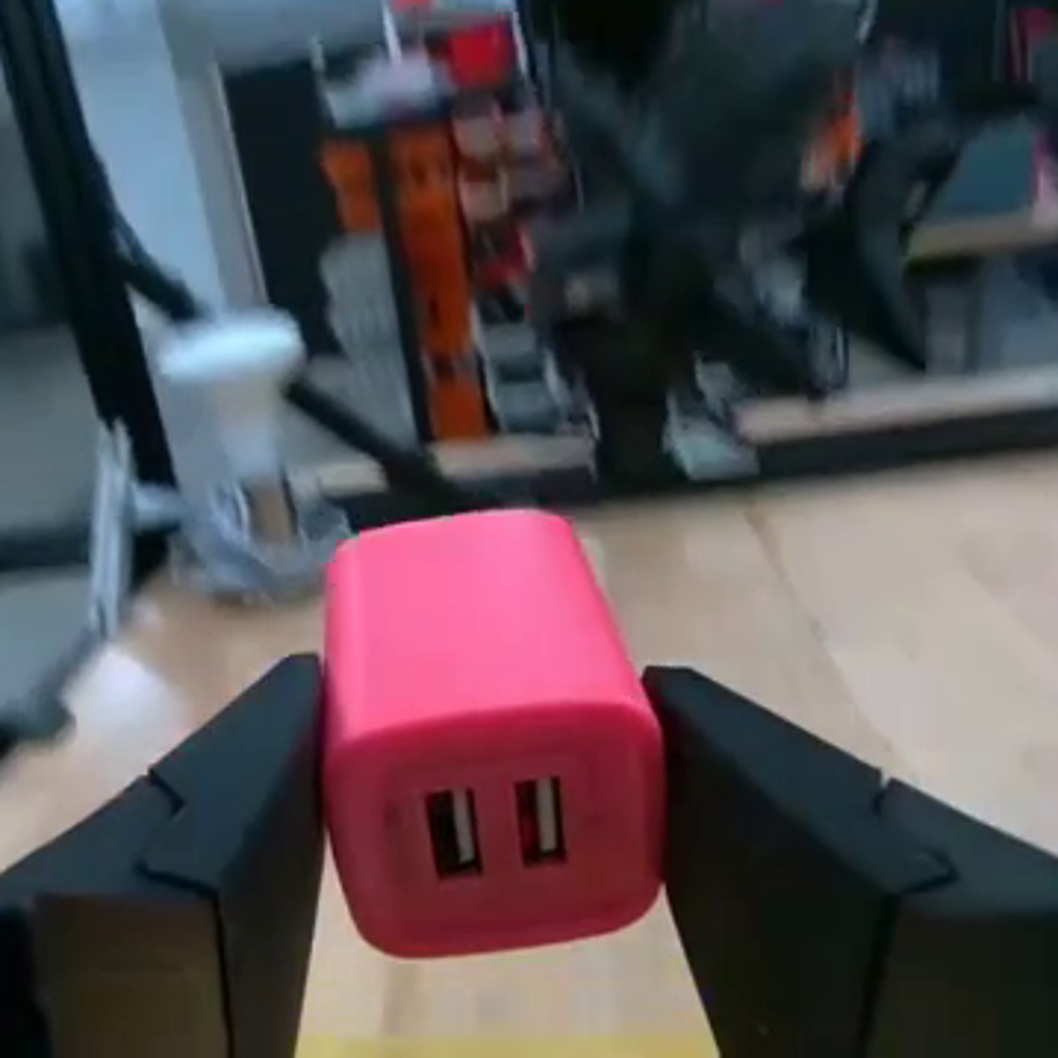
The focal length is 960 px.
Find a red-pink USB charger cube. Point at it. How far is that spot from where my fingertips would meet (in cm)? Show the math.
Where the fingertips would meet: at (482, 697), depth: about 10.9 cm
Red-pink USB charger cube: at (487, 732), depth: about 8.2 cm
Forward = object depth - fingertip depth = 8.2 - 10.9 = -2.7 cm
Right of the fingertips: about -0.2 cm
Down from the fingertips: about -0.2 cm
Straight-line distance = sqrt(forward^2 + right^2 + down^2) = sqrt((-2.7)^2 + (-0.2)^2 + (-0.2)^2) = 2.7 cm
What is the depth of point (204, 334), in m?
0.59
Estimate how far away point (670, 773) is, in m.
0.09
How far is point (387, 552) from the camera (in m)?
0.11
